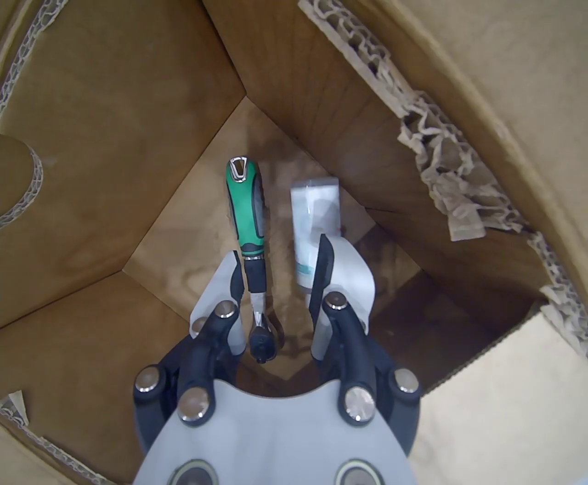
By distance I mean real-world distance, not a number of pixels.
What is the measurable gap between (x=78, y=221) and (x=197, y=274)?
122 mm

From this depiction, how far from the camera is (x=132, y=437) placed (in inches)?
5.41

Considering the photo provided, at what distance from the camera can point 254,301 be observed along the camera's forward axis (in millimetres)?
221

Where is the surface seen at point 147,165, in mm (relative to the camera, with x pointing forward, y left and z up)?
(149, 101, 54)

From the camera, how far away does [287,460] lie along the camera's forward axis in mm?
48

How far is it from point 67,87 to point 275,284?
206mm

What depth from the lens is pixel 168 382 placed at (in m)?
0.067

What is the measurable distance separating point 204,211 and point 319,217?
0.400 feet

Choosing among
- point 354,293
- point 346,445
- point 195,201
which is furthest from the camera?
point 195,201

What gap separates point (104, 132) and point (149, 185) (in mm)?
71

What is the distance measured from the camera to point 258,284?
8.60 inches

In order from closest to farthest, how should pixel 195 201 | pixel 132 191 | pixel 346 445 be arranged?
pixel 346 445 < pixel 132 191 < pixel 195 201

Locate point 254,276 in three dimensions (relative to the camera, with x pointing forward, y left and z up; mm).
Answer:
(217, 35, -34)

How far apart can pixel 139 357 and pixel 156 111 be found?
194 mm

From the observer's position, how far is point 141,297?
0.231m

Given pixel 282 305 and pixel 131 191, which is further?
pixel 282 305

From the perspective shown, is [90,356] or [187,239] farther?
[187,239]

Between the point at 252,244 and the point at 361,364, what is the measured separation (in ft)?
0.515

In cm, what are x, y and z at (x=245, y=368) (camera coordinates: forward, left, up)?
(25.4, 5.3, -14.6)

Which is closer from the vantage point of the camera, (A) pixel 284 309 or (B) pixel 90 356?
(B) pixel 90 356

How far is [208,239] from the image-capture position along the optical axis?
228 mm

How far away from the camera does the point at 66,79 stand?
70 millimetres

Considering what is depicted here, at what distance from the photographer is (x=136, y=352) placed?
18.7 cm
